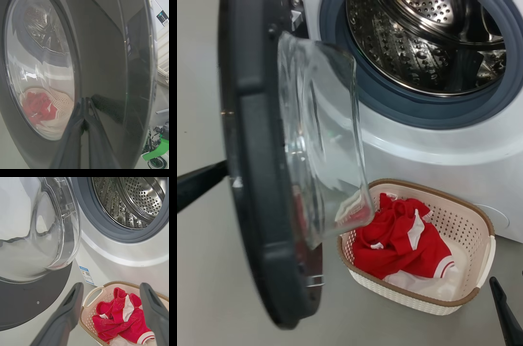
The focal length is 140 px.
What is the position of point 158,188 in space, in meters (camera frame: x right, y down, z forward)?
(0.326, -0.326, 0.592)

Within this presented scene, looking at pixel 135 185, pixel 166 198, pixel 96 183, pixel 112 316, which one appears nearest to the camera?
pixel 166 198

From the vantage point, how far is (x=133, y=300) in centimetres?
48.3

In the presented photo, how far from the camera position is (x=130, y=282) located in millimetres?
508

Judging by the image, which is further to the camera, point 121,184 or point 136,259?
point 121,184

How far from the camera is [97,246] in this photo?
21.56 inches

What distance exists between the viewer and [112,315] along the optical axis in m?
0.445

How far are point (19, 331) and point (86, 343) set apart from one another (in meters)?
0.323

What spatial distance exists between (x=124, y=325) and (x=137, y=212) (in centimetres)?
51.8

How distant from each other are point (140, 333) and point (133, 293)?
143 mm

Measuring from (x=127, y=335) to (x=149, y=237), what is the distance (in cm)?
30.0

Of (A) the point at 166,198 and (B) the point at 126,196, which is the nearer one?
(A) the point at 166,198

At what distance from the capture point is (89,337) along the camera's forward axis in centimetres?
53.3

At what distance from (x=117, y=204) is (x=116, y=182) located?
97 millimetres

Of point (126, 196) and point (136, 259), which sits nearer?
point (136, 259)

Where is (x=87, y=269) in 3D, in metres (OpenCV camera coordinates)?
(0.017, 0.038, 0.685)

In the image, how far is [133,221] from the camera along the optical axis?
0.646 meters

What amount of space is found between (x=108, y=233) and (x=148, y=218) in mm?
310

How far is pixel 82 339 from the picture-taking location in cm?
53.6

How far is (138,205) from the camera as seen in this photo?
661 millimetres

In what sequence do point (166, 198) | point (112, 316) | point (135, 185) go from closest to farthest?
point (166, 198), point (112, 316), point (135, 185)

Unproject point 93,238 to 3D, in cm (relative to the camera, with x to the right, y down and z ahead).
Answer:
(3.5, -8.8, 54.1)

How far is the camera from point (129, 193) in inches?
25.51
